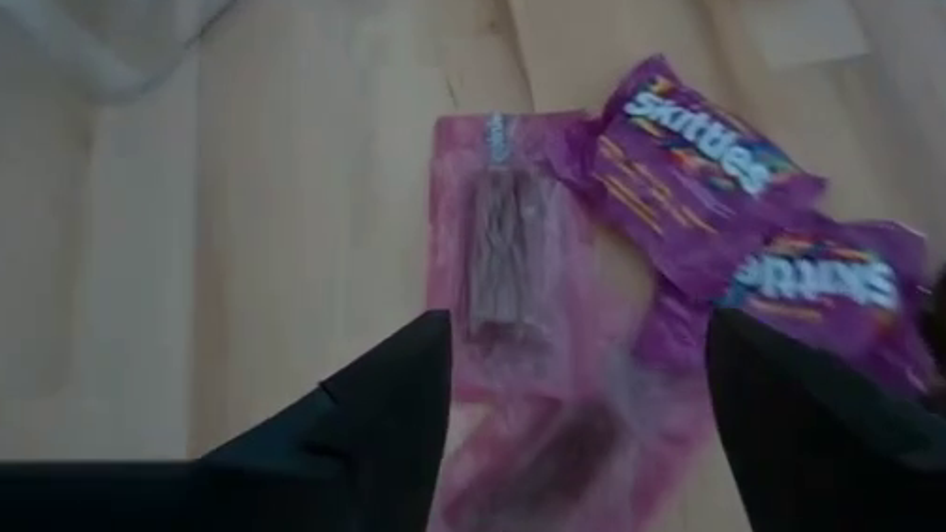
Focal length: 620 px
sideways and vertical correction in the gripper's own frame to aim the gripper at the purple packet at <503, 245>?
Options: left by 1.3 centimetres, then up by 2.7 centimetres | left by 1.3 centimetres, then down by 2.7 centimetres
left by 1.3 centimetres, then down by 2.7 centimetres
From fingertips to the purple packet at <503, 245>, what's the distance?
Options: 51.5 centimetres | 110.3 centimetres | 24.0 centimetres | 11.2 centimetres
11.2 centimetres
